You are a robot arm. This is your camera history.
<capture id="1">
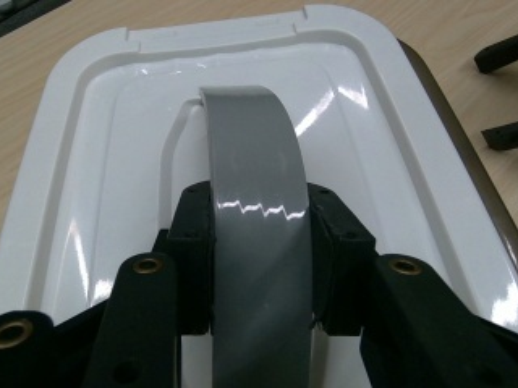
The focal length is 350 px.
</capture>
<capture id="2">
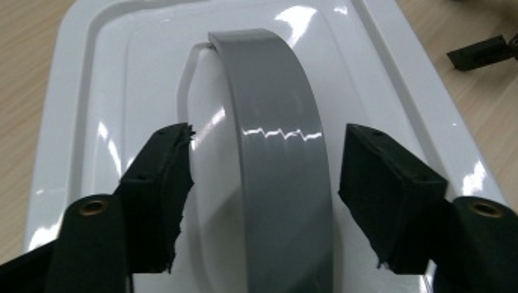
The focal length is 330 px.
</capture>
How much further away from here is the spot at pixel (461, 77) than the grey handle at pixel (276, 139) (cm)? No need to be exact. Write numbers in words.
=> twenty centimetres
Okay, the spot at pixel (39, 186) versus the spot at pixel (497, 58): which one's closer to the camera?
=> the spot at pixel (39, 186)
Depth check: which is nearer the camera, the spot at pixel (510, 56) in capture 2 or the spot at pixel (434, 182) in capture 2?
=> the spot at pixel (434, 182) in capture 2
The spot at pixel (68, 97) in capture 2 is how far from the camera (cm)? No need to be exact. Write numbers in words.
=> fourteen centimetres
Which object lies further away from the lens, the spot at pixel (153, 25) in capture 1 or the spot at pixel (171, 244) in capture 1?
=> the spot at pixel (153, 25) in capture 1
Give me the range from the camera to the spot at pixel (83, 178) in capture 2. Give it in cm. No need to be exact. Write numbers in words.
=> fourteen centimetres
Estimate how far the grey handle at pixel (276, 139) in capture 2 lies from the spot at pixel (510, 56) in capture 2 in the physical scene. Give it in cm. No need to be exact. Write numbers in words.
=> twenty-seven centimetres
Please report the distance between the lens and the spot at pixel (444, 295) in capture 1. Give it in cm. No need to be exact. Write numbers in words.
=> six centimetres
